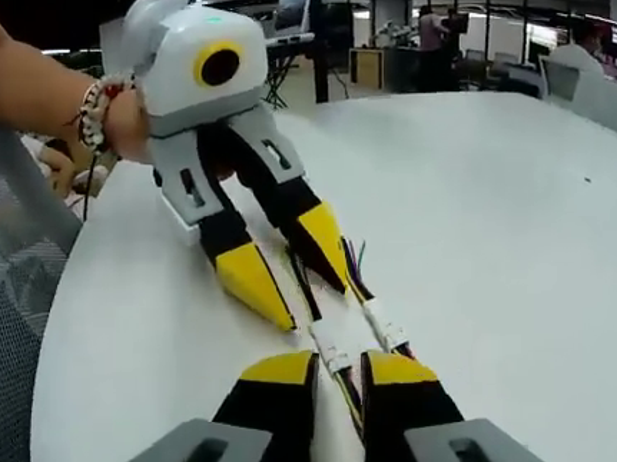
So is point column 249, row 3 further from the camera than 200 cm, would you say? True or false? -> True
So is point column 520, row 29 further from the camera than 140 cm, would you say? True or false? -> True
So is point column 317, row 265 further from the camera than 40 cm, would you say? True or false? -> False
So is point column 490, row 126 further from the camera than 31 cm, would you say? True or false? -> True
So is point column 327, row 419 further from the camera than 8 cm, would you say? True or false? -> True
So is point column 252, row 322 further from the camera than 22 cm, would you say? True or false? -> False
